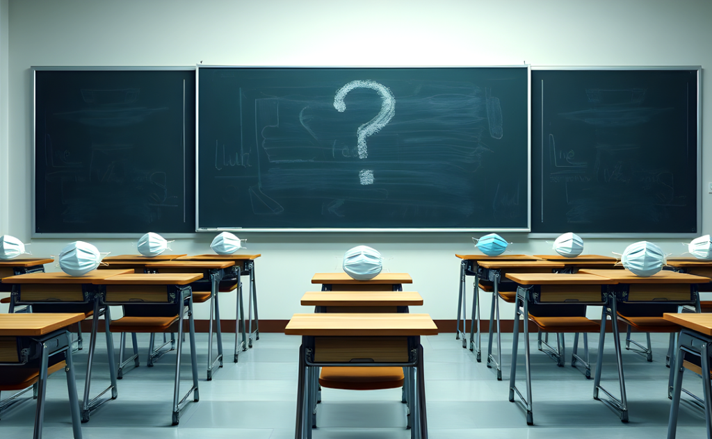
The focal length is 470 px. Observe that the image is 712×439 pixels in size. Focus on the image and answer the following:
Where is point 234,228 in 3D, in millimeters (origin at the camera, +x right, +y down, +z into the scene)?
(-1178, 84, 4516)

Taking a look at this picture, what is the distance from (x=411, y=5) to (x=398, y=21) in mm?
203

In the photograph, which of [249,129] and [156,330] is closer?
[156,330]

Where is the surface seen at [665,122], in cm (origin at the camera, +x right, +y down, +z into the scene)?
(301, -94, 452)

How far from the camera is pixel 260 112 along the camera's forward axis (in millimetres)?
4520

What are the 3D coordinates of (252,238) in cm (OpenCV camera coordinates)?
(-102, 19, 458)

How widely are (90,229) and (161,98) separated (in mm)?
1459

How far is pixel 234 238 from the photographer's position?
4086mm

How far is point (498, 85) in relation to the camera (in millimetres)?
4504

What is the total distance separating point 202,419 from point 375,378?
1167 millimetres

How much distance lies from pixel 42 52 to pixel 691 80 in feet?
20.9

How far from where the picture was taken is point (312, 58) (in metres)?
4.57

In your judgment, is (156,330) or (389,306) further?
(156,330)

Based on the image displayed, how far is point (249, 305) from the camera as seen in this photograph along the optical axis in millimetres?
4066

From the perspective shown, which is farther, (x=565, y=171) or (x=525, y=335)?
(x=565, y=171)

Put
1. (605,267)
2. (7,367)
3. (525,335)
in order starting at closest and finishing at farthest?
1. (7,367)
2. (525,335)
3. (605,267)

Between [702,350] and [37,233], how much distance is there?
5.23 m

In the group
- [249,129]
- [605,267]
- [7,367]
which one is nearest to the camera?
[7,367]

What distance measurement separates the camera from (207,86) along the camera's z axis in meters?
4.52

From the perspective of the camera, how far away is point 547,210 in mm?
4527

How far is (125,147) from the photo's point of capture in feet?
14.9

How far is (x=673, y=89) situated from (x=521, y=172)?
170cm

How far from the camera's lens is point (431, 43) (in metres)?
4.56
